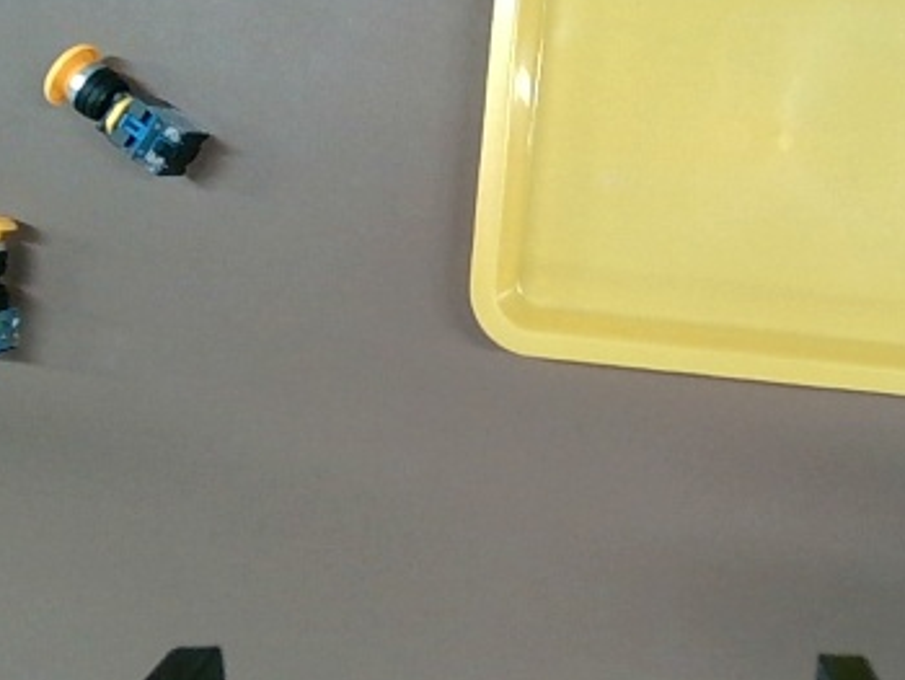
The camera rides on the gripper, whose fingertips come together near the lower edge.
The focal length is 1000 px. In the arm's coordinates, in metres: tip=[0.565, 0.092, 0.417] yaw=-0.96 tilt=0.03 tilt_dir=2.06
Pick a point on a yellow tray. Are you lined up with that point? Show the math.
Yellow tray: at (792, 146)
Going straight down, the gripper lands at: (591, 339)
Gap right in the picture ≈ 0.114 m
Gap up in the picture ≈ 0.106 m
Picture right, in the arm's axes = (cos(yaw), sin(yaw)) = (cos(-0.96), sin(-0.96)) = (0.574, -0.819)
Picture up, in the arm's axes = (-sin(yaw), cos(yaw)) = (0.819, 0.574)
Move = gap right · picture right + gap up · picture up = 0.114 · (0.574, -0.819) + 0.106 · (0.819, 0.574) = (0.152, -0.033) m
Goal = tip + move = (0.565, 0.092) + (0.152, -0.033) = (0.717, 0.059) m
Length of the move = √(0.152² + (-0.033)²) = 0.156 m
Lined up (within 0.02 m)? 0.156 ≥ 0.02, so no
